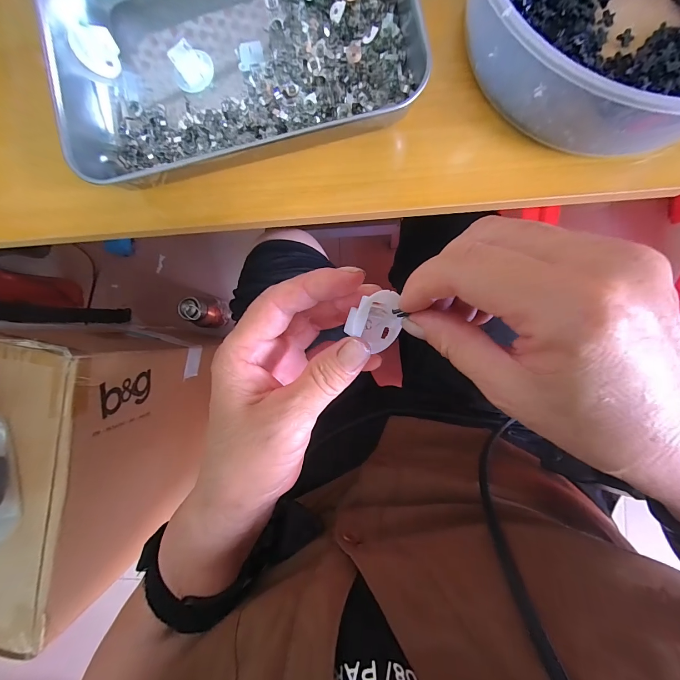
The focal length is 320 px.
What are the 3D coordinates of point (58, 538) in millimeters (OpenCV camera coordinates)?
(-312, 220, 351)

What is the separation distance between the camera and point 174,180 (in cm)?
24.3

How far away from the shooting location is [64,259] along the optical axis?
2.725 feet

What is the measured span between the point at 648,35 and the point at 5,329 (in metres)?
0.668

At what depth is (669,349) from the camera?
9.6 centimetres

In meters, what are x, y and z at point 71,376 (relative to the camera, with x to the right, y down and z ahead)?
(-0.285, 0.039, 0.336)

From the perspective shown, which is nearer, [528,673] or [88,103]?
[528,673]

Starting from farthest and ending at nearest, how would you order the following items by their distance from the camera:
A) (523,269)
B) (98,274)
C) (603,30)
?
(98,274)
(603,30)
(523,269)

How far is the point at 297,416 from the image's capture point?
0.141m

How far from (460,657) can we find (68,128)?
371 millimetres

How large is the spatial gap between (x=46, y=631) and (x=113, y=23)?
24.02 inches

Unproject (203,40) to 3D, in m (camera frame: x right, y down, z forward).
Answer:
(-0.139, -0.305, 0.323)

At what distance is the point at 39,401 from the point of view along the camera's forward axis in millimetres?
347

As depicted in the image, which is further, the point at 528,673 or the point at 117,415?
the point at 117,415

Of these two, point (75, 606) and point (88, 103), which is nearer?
point (88, 103)

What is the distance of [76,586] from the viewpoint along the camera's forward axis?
1.265 feet

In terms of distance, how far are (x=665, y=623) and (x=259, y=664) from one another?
0.527 ft

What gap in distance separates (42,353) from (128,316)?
33.0 centimetres

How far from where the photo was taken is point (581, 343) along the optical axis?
0.090 metres

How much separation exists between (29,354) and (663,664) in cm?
51.7

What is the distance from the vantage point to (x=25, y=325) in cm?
42.6

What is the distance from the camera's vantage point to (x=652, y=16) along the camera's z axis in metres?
0.221

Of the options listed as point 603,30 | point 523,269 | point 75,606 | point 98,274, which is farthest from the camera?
point 98,274
